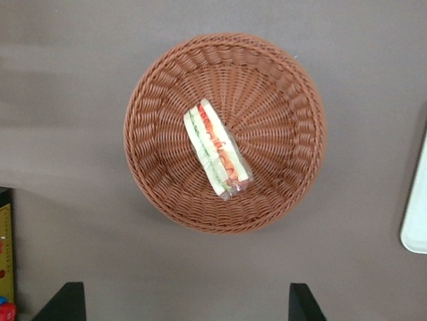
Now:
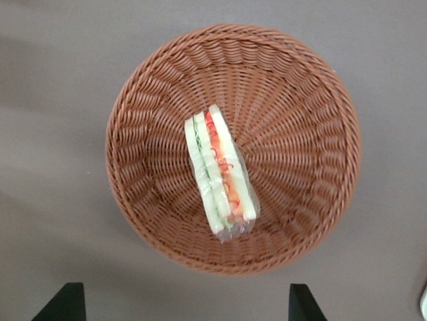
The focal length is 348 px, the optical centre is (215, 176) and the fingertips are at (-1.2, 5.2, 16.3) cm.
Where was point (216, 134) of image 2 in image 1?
[209, 121]
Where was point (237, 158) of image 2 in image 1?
[228, 136]
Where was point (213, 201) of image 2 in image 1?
[214, 171]
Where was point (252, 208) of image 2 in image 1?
[244, 171]
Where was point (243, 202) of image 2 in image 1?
[237, 168]
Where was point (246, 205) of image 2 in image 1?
[239, 170]
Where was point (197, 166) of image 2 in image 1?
[198, 148]
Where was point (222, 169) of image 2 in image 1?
[217, 147]
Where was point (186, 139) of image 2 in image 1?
[186, 129]
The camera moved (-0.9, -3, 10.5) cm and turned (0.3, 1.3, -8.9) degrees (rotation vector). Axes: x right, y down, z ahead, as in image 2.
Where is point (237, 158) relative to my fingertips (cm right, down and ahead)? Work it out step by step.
Same point in image 1: (228, 136)
Lens distortion: small
Without the rotation = (228, 136) rotated by (-0.3, -1.3, 8.9) degrees = (226, 140)
Parallax in y = 140 - 158 = -18 px
Pixels from centre = 140 - 176 = -36 px
Depth = (focal length * move down - pixels from centre * move ahead) / parallax = (348 * (-3) - (-36) * 10.5) / (-18) = (-1044 - (-378)) / (-18) = -666 / (-18) = 37.0 cm
Right of the camera = (x - centre x) * depth / focal length = (237 - 215) * 37.0 / 348 = 2.3 cm
Down from the camera = (y - centre y) * depth / focal length = (158 - 176) * 37.0 / 348 = -1.9 cm
From the fingertips = (right, down, depth) - fingertips = (2.3, -1.9, 37.0) - (-1.2, 5.2, 16.3) = (3.5, -7.1, 20.7) cm
Between the fingers? no
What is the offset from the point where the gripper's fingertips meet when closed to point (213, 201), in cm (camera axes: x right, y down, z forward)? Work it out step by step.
Same point in image 1: (214, 171)
Lens distortion: small
Without the rotation = (214, 171) rotated by (-0.3, -1.3, 8.9) degrees = (207, 172)
Parallax in y = 172 - 201 = -29 px
Pixels from centre = 172 - 176 = -4 px
Depth = (focal length * move down - pixels from centre * move ahead) / parallax = (348 * (-3) - (-4) * 10.5) / (-29) = (-1044 - (-42)) / (-29) = -1002 / (-29) = 34.6 cm
Right of the camera = (x - centre x) * depth / focal length = (213 - 215) * 34.6 / 348 = -0.2 cm
Down from the camera = (y - centre y) * depth / focal length = (201 - 176) * 34.6 / 348 = 2.5 cm
From the fingertips = (right, down, depth) - fingertips = (-0.2, 2.5, 34.6) - (-1.2, 5.2, 16.3) = (1.0, -2.7, 18.3) cm
Between the fingers? no
